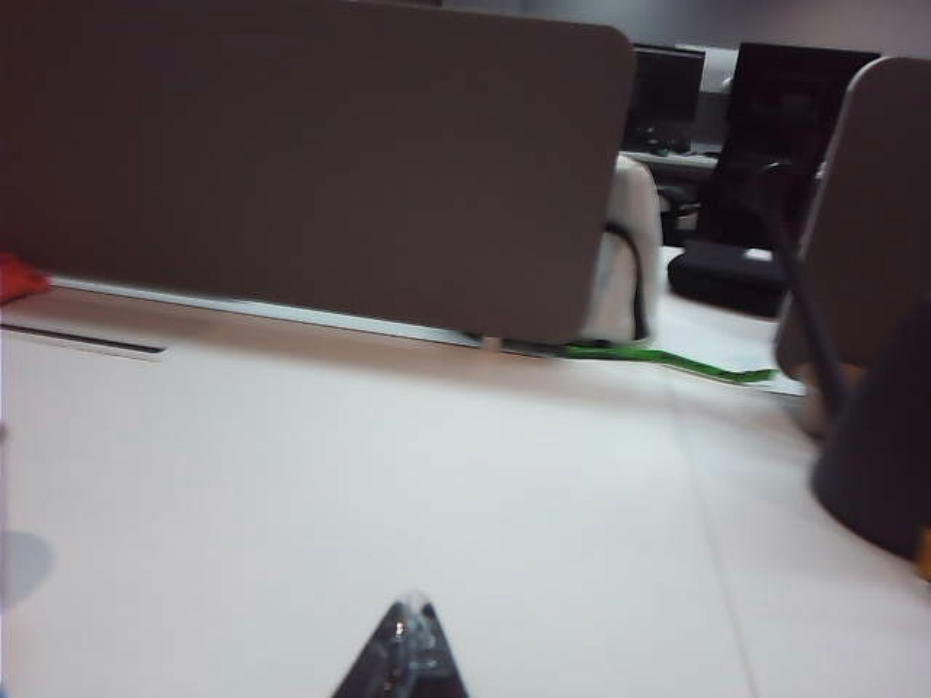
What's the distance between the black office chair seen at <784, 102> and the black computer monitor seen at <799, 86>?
0.077 m.
